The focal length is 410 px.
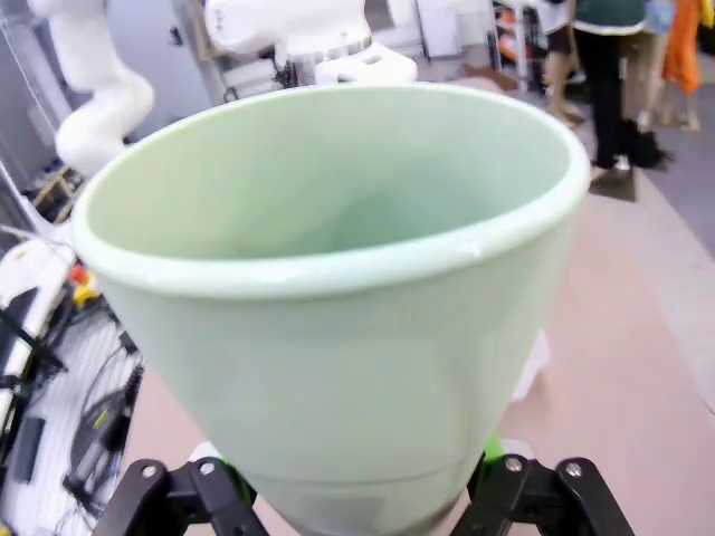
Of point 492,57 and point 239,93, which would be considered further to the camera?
point 239,93

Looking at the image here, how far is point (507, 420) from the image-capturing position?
12.29 inches

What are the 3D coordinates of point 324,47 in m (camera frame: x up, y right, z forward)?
(0.216, -0.035, 0.332)

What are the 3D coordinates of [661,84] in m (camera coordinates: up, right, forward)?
(1.243, 1.900, 1.842)

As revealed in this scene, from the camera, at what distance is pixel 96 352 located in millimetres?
708

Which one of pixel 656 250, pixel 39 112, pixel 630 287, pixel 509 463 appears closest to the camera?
pixel 509 463

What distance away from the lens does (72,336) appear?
762 mm

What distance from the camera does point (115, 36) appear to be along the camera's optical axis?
2810mm

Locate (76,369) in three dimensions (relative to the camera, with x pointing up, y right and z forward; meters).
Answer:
(-0.186, -0.599, 0.690)

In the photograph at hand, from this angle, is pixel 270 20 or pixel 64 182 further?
pixel 64 182

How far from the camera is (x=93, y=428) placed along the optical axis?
52.3 cm

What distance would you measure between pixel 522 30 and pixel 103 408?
9.550 feet

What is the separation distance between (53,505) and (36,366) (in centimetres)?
37.3

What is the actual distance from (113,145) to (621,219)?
6.033 feet

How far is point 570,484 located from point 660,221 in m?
1.90

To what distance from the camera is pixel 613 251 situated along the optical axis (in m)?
0.39

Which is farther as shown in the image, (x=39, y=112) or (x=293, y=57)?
(x=39, y=112)

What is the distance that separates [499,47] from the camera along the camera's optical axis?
8.457ft

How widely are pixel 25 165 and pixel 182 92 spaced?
5.478 ft

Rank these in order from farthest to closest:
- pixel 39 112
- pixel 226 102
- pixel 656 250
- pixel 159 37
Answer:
pixel 226 102, pixel 159 37, pixel 39 112, pixel 656 250

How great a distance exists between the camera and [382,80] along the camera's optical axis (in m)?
0.32

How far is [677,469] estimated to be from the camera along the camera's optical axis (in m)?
0.23

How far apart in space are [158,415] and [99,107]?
1.901 ft
